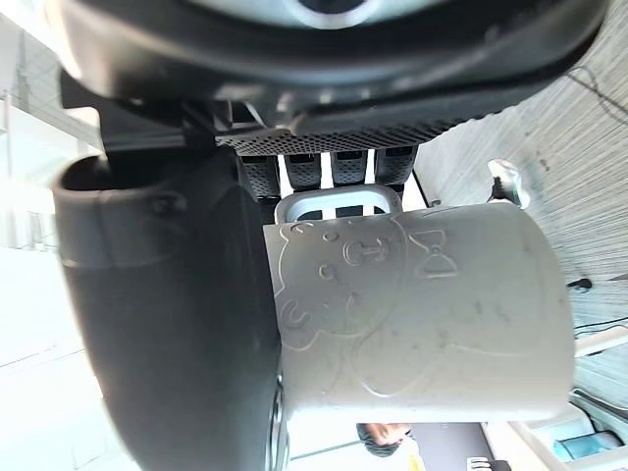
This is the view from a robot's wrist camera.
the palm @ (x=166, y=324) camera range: 5.3 centimeters
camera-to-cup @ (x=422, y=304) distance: 8.5 centimeters
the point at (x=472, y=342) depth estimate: 8.2 centimeters
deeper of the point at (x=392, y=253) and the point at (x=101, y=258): the point at (x=392, y=253)
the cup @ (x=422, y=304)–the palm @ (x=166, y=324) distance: 6.6 centimeters
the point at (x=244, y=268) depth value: 6.6 centimeters
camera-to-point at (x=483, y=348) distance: 8.1 centimeters
